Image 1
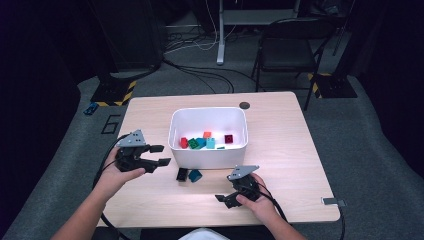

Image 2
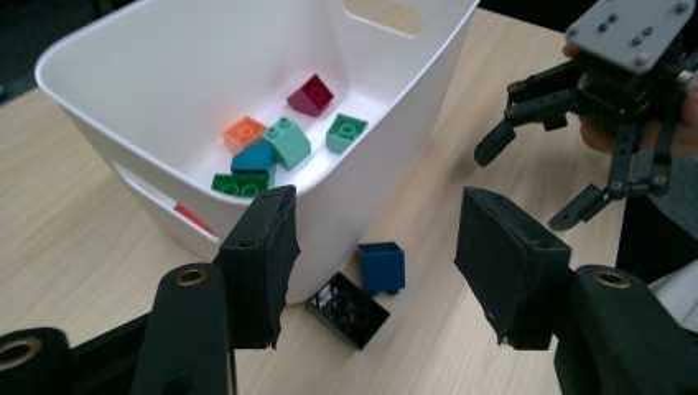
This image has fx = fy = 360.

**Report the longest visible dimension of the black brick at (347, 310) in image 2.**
0.047 m

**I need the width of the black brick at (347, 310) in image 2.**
0.033 m

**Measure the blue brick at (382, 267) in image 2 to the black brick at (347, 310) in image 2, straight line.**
0.040 m

